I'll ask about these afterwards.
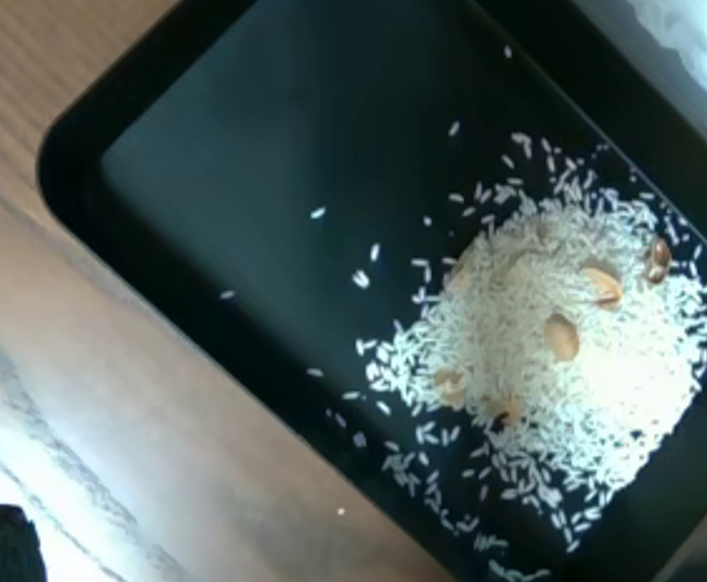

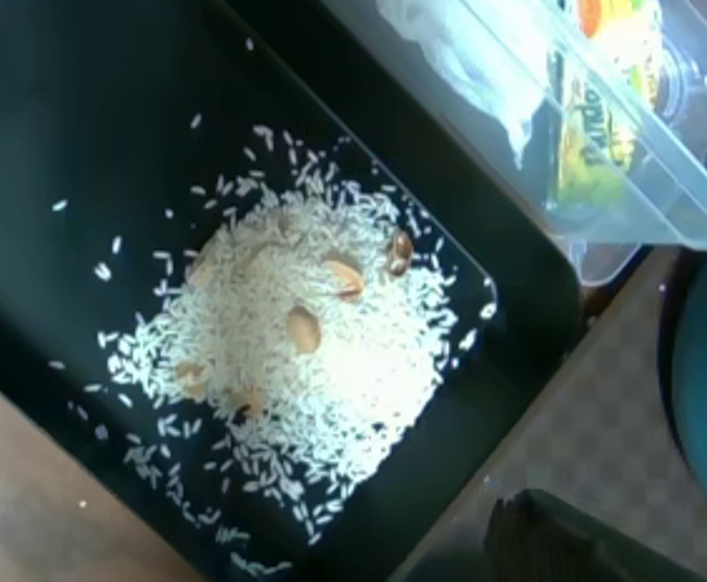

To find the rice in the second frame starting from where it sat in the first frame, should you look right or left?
Left
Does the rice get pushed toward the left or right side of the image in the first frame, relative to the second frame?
Right
